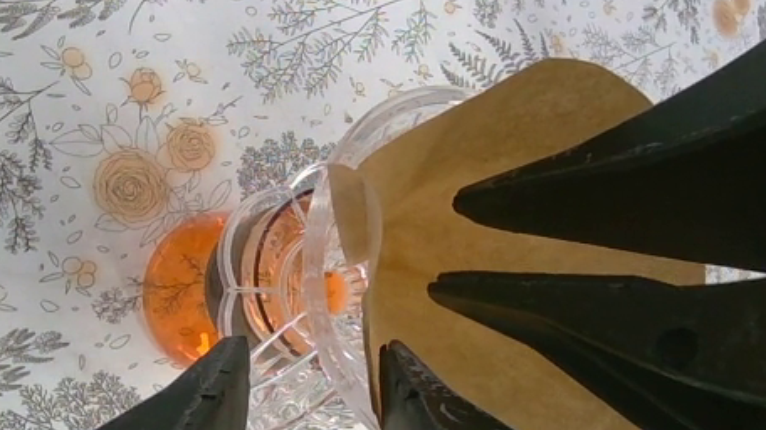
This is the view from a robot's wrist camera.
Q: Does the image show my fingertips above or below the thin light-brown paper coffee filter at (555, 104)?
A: Below.
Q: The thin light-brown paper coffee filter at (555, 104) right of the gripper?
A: Yes.
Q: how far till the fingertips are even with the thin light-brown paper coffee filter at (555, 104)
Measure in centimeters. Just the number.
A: 5.1
